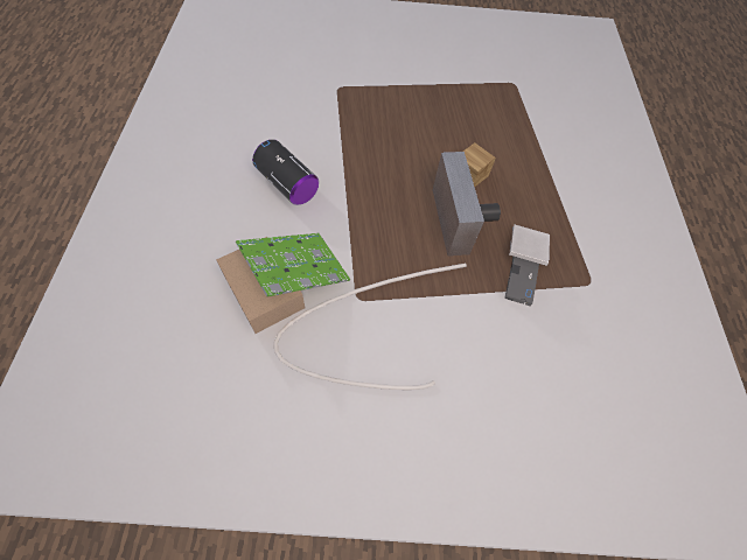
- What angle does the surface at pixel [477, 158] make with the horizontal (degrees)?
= 0
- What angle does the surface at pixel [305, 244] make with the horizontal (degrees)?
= 29
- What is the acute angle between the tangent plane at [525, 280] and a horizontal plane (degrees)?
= 0
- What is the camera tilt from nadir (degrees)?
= 29
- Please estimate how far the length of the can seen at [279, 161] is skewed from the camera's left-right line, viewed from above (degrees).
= 47
